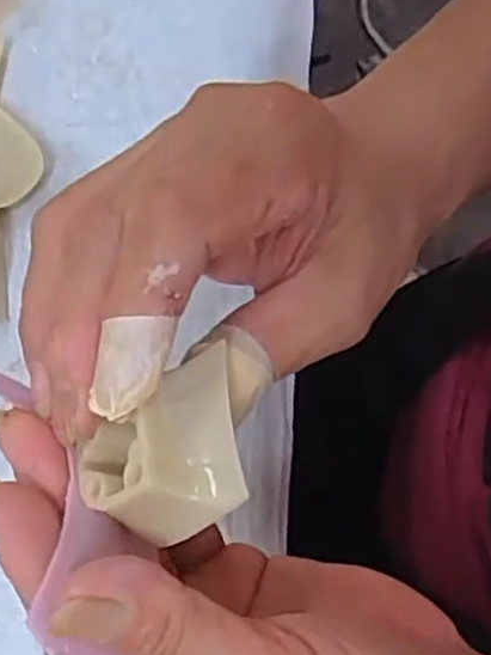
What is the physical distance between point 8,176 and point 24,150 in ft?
0.050

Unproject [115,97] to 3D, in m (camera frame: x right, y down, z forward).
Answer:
(-0.066, -0.112, 0.439)

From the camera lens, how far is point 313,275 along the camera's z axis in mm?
222

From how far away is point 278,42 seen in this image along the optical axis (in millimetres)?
456

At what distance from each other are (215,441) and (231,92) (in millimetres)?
88

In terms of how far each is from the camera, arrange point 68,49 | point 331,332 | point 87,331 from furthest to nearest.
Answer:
point 68,49, point 331,332, point 87,331

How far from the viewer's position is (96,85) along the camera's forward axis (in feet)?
1.446

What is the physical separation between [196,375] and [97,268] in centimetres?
3.4

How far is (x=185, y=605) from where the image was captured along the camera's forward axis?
182 millimetres

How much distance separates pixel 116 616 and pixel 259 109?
121 millimetres

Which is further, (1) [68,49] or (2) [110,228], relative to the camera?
(1) [68,49]

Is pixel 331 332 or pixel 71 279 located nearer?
pixel 71 279

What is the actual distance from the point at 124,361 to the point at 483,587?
0.269 meters

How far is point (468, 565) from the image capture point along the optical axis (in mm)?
401

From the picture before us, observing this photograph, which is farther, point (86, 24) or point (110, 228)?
point (86, 24)

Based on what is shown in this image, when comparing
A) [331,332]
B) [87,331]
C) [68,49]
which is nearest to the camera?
[87,331]

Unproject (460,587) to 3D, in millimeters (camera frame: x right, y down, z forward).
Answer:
(103, 125, 403)

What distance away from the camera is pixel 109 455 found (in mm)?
210

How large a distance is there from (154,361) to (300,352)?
0.047 m

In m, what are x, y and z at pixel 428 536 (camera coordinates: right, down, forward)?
(0.092, 0.105, 0.427)

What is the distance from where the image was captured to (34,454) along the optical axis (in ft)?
0.668

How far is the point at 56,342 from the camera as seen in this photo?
0.658 ft

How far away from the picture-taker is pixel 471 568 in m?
0.400
